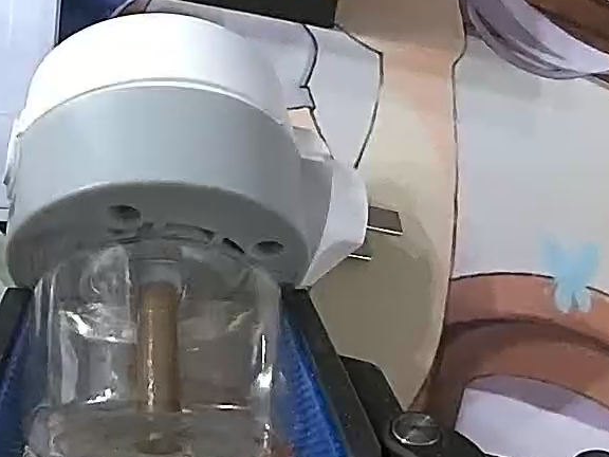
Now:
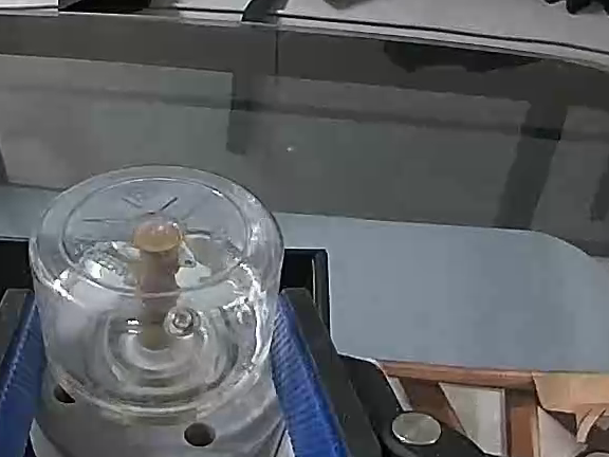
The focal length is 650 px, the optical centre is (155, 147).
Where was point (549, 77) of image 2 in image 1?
out of view
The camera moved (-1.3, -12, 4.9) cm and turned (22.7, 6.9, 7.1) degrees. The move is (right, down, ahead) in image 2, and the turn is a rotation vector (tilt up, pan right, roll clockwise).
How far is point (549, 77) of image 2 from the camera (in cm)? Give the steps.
Same point in image 1: out of view, so can't triangulate
Estimated depth ≈ 39.0 cm
